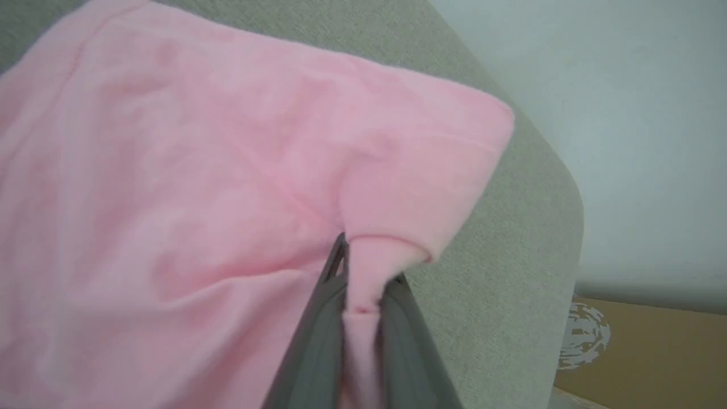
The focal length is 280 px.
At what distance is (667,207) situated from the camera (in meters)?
0.485

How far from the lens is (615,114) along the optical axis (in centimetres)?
41.0

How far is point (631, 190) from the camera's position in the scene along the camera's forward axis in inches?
19.61

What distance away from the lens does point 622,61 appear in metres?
0.352

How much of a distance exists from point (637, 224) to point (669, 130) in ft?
0.824

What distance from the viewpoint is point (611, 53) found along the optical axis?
1.156ft

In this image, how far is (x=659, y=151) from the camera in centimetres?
41.7

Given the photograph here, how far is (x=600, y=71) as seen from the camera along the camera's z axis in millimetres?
375

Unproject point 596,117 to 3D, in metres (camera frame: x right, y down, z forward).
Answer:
(0.371, -0.136, 0.430)

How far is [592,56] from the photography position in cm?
36.6

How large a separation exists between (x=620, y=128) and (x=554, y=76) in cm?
13.6

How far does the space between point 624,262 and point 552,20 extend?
0.612m

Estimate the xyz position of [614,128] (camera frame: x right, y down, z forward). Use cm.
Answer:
(40.0, -11.9, 42.7)

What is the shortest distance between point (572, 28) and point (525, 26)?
57 mm

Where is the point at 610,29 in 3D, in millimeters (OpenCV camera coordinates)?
(310, -218, 331)

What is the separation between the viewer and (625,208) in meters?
0.536

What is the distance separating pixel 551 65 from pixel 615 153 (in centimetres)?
19.9

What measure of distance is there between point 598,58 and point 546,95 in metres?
0.084
